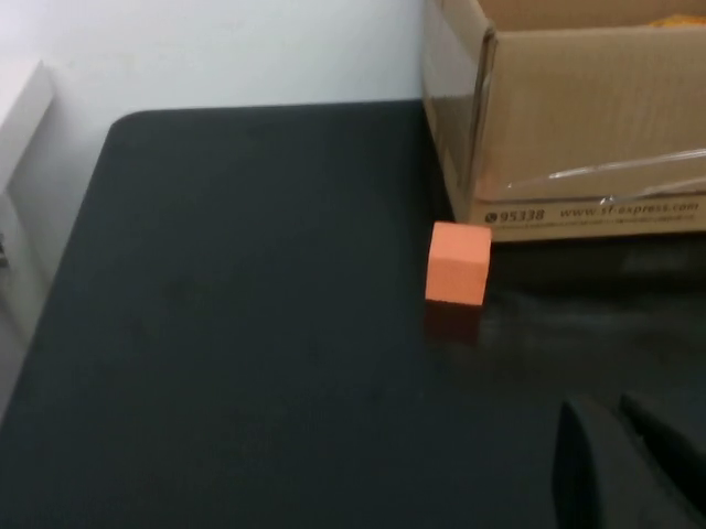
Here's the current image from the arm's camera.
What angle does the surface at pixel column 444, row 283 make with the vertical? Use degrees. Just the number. 3
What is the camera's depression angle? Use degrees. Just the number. 42
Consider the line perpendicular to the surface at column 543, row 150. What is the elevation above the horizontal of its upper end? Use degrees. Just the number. 4
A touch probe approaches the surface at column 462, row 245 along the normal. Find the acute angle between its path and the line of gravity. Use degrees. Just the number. 3
